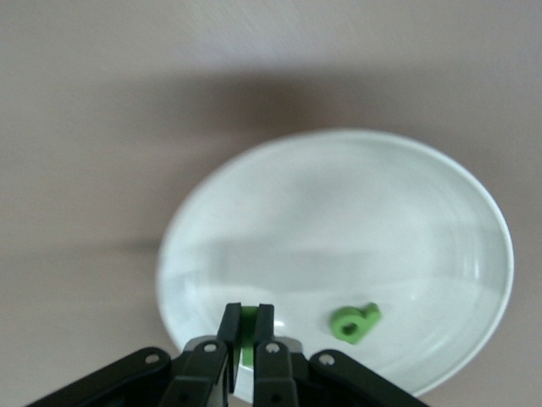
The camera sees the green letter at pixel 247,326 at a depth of 148 mm.
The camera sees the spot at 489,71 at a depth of 159 mm.
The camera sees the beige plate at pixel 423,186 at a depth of 175 mm.
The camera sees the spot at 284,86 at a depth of 163 mm.
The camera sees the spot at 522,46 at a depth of 154 mm.
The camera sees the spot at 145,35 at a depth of 155 mm.
